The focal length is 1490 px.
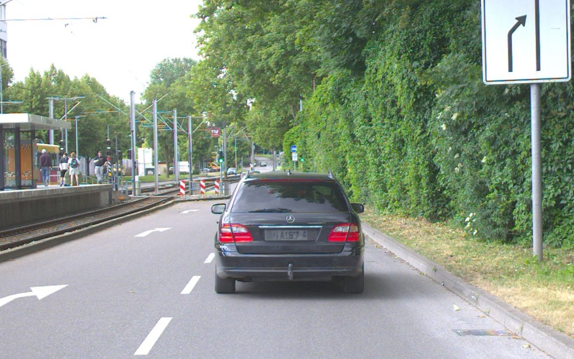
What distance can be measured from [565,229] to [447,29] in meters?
10.6

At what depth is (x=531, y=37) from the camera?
68.5ft

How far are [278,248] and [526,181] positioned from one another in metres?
8.34

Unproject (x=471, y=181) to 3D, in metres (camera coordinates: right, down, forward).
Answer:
(3.31, 0.03, 26.58)

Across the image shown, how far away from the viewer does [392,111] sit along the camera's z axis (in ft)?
118

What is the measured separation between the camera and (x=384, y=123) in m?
41.0

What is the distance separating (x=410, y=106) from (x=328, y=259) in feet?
63.5

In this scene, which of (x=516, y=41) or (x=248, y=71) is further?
(x=248, y=71)

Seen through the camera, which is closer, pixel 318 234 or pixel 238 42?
pixel 318 234

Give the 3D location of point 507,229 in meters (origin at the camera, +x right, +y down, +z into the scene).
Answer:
(3.67, 0.83, 24.69)

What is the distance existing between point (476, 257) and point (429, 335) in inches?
342

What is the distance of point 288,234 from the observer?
16.5 metres

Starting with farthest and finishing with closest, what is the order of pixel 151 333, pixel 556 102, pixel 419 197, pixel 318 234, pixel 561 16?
pixel 419 197
pixel 556 102
pixel 561 16
pixel 318 234
pixel 151 333

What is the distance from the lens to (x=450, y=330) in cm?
1414

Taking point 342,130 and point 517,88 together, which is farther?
point 342,130

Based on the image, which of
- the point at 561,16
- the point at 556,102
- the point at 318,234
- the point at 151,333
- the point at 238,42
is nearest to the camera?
the point at 151,333

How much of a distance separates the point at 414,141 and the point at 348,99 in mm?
15444

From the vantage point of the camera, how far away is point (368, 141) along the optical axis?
50227mm

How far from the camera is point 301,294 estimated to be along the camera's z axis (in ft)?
59.1

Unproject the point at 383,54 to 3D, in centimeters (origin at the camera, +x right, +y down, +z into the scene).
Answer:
(233, -301, 3601)

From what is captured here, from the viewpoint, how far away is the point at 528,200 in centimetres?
2354

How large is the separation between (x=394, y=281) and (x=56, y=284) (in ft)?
14.6

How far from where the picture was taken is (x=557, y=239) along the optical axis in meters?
23.2
